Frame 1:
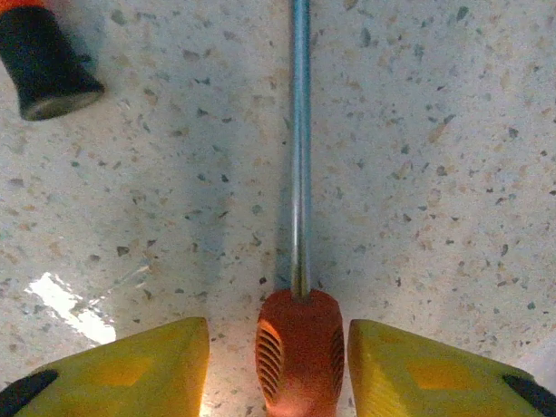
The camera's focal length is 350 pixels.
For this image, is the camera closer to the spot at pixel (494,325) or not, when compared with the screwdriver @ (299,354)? nope
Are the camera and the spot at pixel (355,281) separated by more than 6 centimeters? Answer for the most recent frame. yep
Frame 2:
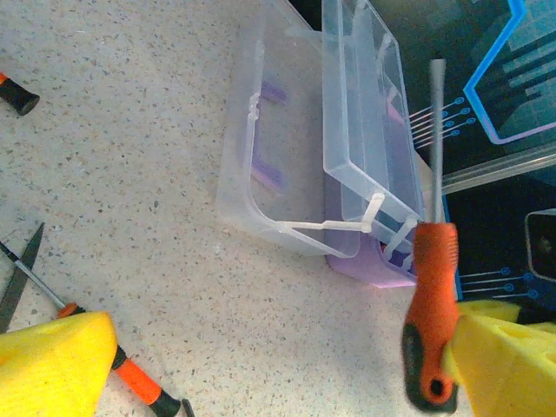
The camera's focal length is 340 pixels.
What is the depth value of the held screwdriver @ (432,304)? 17.4 centimeters
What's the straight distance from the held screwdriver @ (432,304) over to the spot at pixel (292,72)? 36.9 centimeters
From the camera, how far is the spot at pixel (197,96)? 31.5 centimeters
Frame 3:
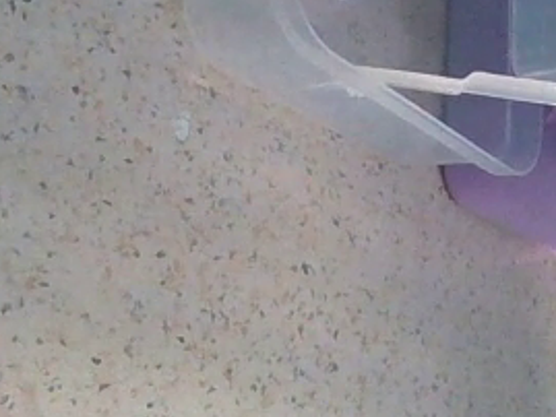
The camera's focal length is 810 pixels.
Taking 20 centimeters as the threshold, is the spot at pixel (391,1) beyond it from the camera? yep
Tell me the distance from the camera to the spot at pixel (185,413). 24.5 centimeters
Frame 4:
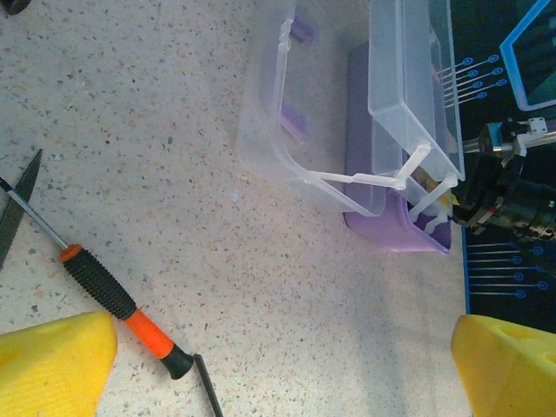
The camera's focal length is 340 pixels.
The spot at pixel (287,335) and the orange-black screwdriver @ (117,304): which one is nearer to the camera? the orange-black screwdriver @ (117,304)
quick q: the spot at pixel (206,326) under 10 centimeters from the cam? nope
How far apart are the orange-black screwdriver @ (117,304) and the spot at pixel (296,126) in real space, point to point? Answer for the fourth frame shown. 21.4 centimeters
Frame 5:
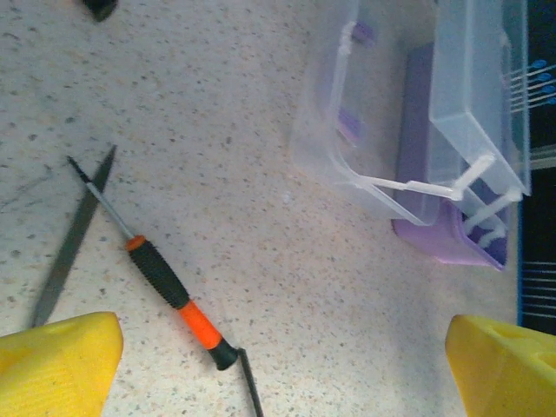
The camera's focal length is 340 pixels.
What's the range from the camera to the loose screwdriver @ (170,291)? 18.2 centimeters
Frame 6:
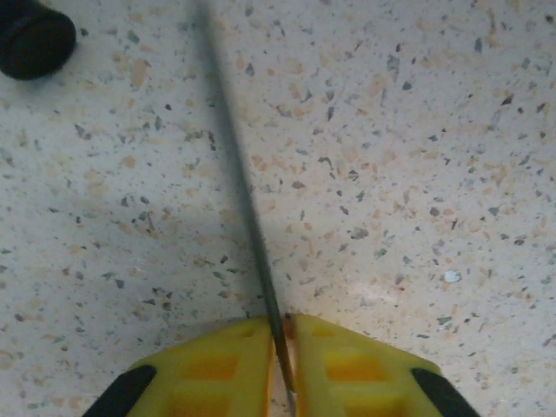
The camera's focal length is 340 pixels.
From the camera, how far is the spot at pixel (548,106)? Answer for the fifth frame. 67.0 centimeters
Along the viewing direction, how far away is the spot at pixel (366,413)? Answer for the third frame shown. 31.2 centimeters
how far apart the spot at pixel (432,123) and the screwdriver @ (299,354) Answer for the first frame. 6.8 centimeters
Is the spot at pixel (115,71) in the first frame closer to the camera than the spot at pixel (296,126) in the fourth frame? yep
